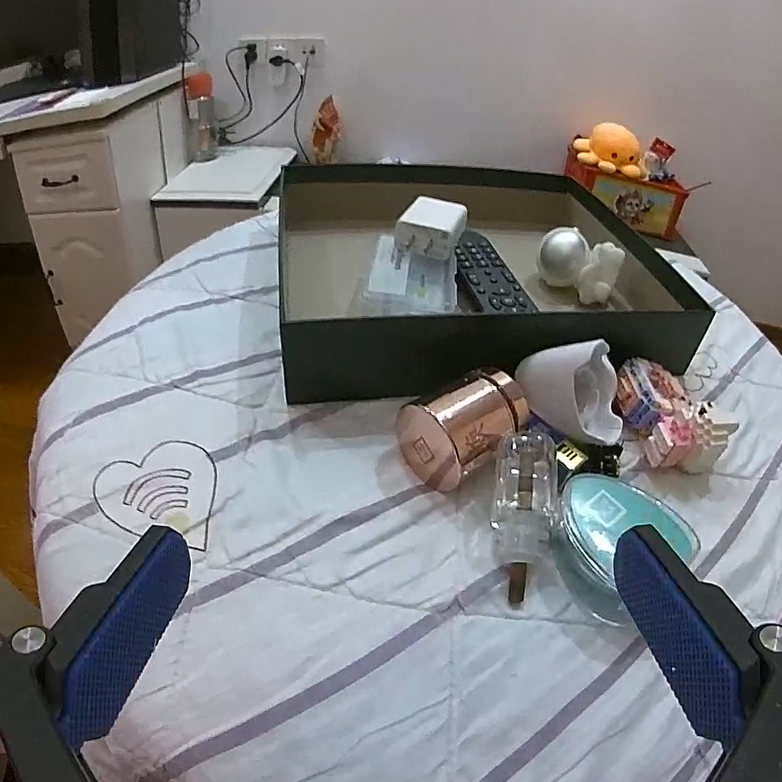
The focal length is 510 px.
Q: Does moving the monitor at [30, 20] to the image centre require increasing its x-coordinate?
A: Yes.
Q: If the picture were rotated 90 degrees to the right, would the copper can at [463, 423] sit below or above the monitor at [30, 20]?
A: Below.
